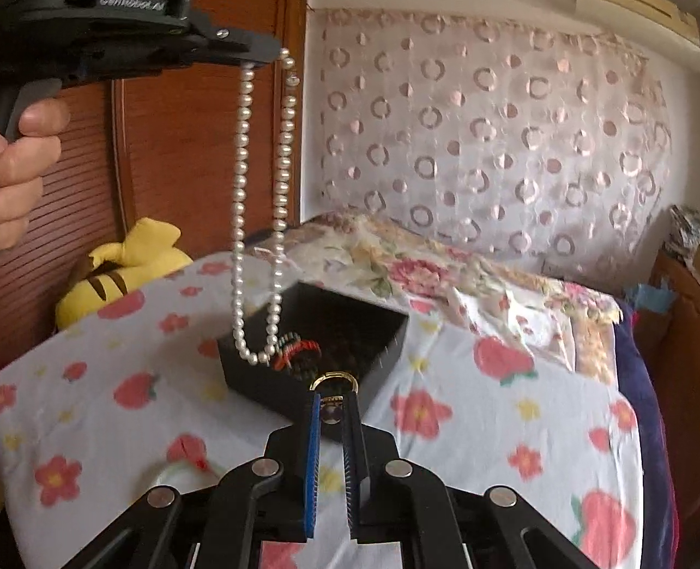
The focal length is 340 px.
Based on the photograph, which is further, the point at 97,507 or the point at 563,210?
the point at 563,210

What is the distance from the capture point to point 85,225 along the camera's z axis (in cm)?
70.5

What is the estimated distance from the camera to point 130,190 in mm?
781

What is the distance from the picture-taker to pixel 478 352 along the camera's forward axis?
36.5 cm

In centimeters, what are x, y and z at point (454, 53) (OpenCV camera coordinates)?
(64.4, -140.8, 160.3)

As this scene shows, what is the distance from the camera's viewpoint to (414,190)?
209.7cm

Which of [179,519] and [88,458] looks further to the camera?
[88,458]

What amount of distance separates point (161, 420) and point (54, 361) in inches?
7.84

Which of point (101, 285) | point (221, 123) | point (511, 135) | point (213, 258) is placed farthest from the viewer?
point (511, 135)

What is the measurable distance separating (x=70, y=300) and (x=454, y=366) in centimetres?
73.5

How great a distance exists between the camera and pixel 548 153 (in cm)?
160.1

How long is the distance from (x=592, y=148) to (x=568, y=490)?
1991 mm

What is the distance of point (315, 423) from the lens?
0.313ft

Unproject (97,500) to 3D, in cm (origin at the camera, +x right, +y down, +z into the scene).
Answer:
(-19.3, 16.0, 16.1)

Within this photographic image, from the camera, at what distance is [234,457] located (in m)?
0.224

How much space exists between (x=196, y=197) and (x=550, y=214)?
186.1 cm

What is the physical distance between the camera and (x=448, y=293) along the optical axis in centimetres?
104.0

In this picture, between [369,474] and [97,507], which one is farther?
[97,507]

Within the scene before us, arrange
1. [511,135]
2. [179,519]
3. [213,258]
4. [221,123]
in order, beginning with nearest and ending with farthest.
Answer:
[179,519] → [213,258] → [221,123] → [511,135]

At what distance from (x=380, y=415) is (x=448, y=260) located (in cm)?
112.1

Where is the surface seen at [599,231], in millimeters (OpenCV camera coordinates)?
(1493, -358, 1585)

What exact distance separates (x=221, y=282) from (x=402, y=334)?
29.5cm

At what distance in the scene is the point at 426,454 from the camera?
0.790ft
